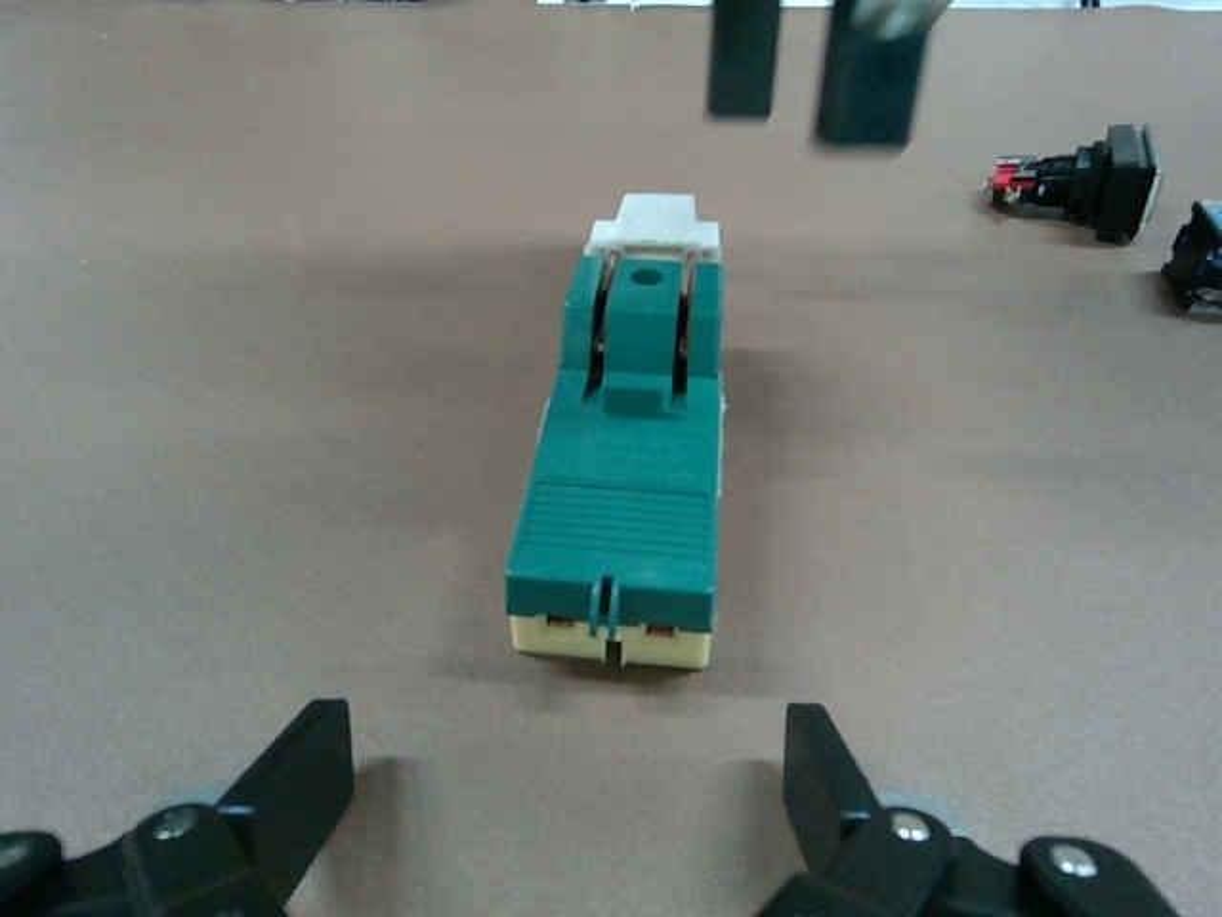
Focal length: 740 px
the switch how wide
0.043 m.
Which is further off, the switch or the white lever?
The white lever.
